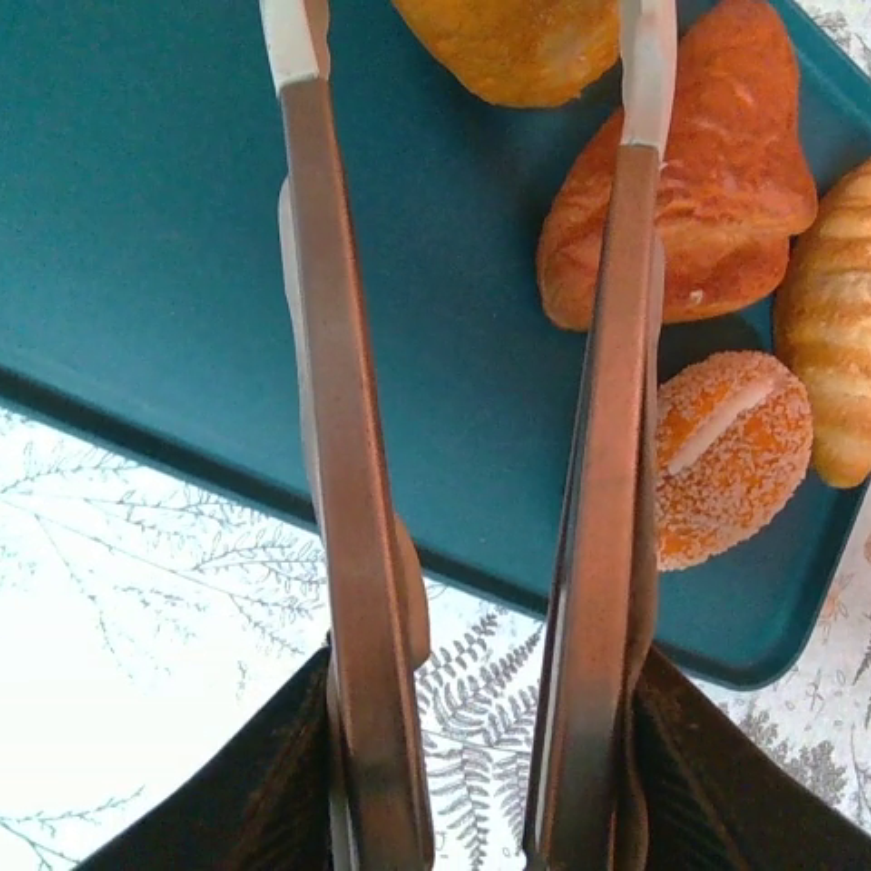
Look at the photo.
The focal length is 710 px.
Approaching the ridged croissant to sweep it over to the golden roll located at <512, 48>: come at it from the right or left, in camera terms? -> Right
When the ridged croissant is pulled away from the golden roll located at <512, 48>, which side of the ridged croissant goes first, left or right? -> Right
